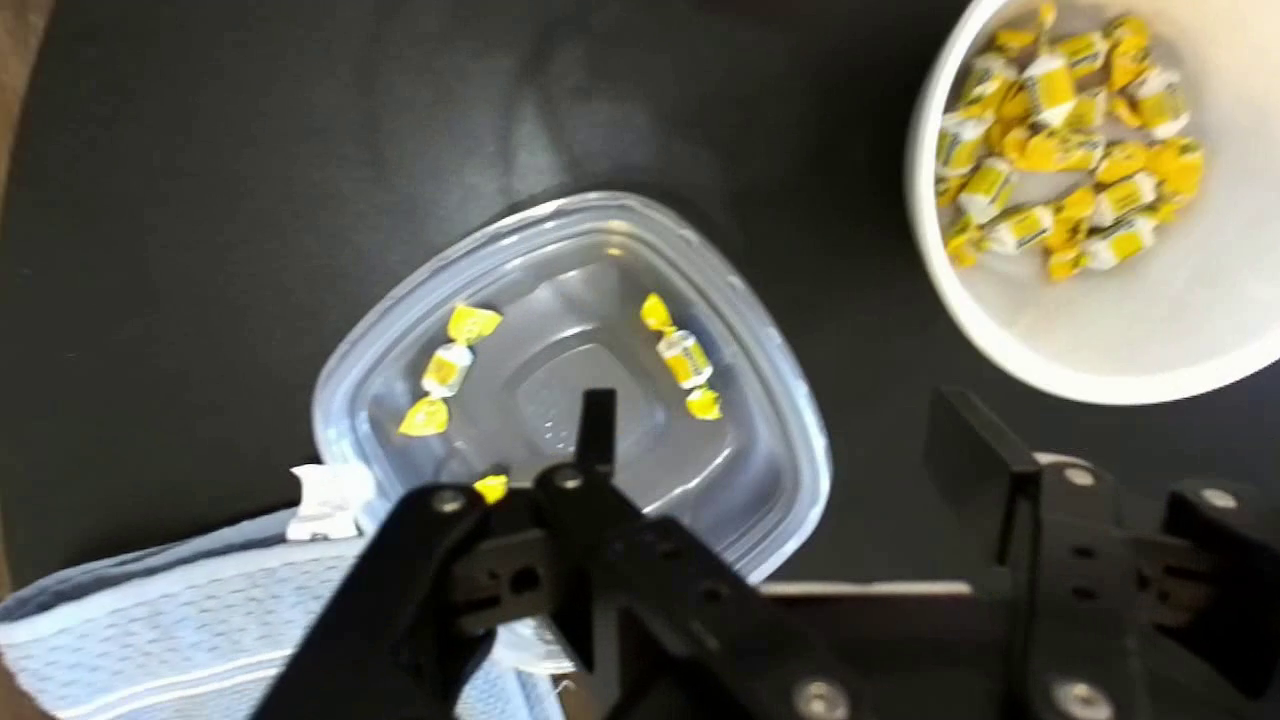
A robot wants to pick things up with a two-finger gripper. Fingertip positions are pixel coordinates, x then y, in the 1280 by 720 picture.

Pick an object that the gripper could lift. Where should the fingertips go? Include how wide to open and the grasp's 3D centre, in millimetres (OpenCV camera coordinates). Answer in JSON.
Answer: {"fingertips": [[655, 423], [839, 373]], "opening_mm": 82, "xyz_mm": [44, 16, 319]}

